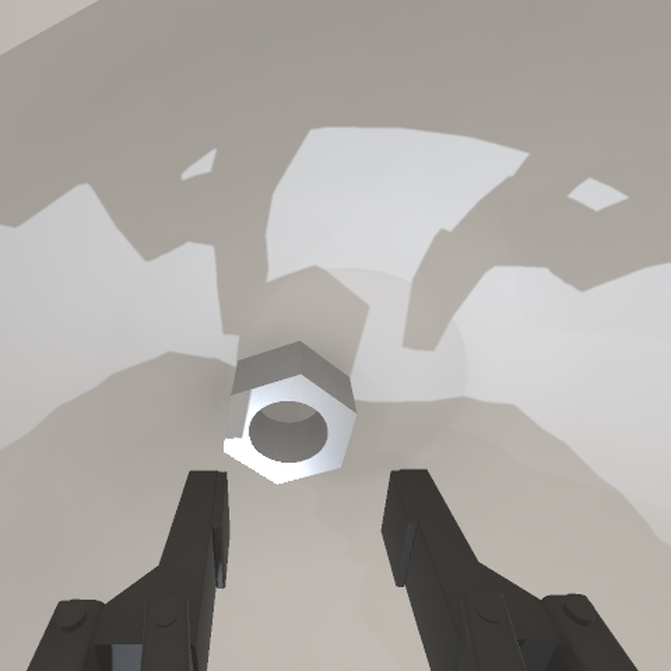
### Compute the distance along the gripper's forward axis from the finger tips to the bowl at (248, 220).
Around 0.020 meters to go.

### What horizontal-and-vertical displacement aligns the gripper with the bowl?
Correction is 0.013 meters left and 0.064 meters up.

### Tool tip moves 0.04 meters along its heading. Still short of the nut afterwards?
No

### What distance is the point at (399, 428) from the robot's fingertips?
0.041 meters away.

